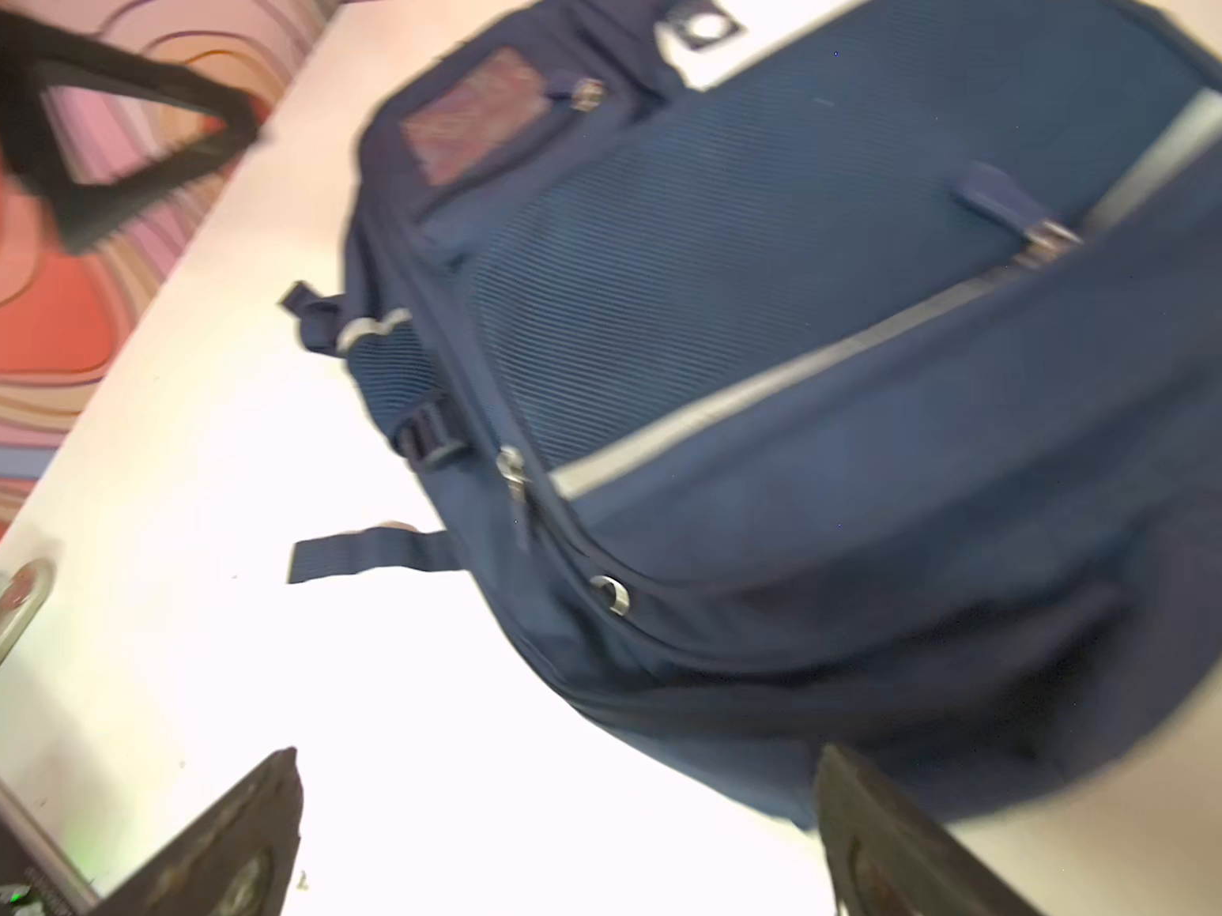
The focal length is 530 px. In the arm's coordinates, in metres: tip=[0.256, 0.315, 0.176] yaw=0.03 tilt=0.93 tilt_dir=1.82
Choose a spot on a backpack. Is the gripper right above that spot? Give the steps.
Backpack: pixel (819, 357)
Going straight down, the gripper lands at: (661, 758)
Gap right in the picture ≈ 0.065 m
Gap up in the picture ≈ 0.111 m
Picture right, in the arm's axes = (cos(yaw), sin(yaw)) = (cos(0.03), sin(0.03)) = (1.000, 0.030)
Picture up, in the arm's axes = (-sin(yaw), cos(yaw)) = (-0.030, 1.000)
Move = gap right × picture right + gap up × picture up = 0.065 × (1.000, 0.030) + 0.111 × (-0.030, 1.000) = (0.062, 0.113) m
New position = tip + move = (0.256, 0.315) + (0.062, 0.113) = (0.318, 0.428) m
Distance to move = √(0.062² + 0.113²) = 0.129 m
Lined up (within 0.02 m)? 0.129 ≥ 0.02, so no
